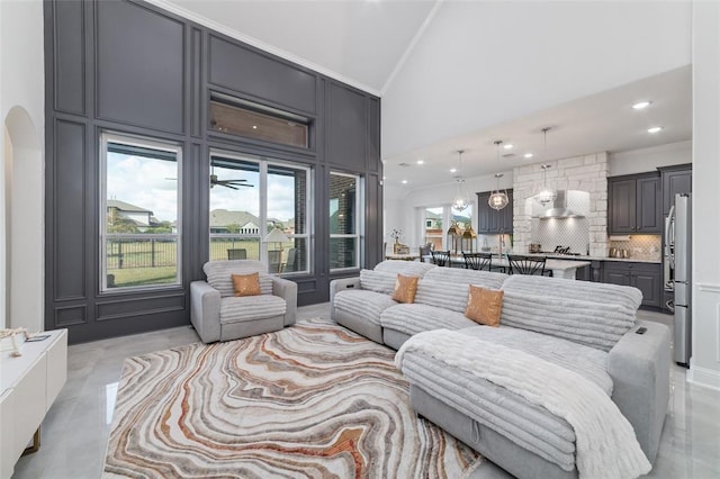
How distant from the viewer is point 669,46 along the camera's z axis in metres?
2.93

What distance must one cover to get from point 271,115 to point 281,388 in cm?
437

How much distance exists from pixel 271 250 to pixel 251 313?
5.65 ft

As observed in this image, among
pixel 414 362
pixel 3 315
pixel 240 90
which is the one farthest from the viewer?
pixel 240 90

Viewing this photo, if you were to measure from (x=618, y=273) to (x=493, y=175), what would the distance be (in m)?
3.56

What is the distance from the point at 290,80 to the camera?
17.1 ft

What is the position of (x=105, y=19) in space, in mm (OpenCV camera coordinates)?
(-3043, -2627, 3668)

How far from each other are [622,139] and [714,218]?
10.4ft

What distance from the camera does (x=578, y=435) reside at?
4.25ft

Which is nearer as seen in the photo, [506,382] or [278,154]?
[506,382]

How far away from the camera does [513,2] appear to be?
405 cm

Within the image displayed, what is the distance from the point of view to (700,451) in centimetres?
179

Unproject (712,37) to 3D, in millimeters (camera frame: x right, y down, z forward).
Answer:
(3030, -1735, 2639)

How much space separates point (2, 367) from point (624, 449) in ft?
10.1

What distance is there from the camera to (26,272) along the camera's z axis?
3.12m

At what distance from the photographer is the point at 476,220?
8.52 metres

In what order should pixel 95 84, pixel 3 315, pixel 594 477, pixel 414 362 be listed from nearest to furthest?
pixel 594 477 → pixel 414 362 → pixel 3 315 → pixel 95 84

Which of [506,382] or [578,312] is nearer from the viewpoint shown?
[506,382]

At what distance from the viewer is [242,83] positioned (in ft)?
15.4

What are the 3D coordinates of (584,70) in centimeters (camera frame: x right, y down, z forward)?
(255, -193, 349)

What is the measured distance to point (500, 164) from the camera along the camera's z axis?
22.4 feet

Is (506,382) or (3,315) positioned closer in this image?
(506,382)

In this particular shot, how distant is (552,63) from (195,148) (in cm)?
476
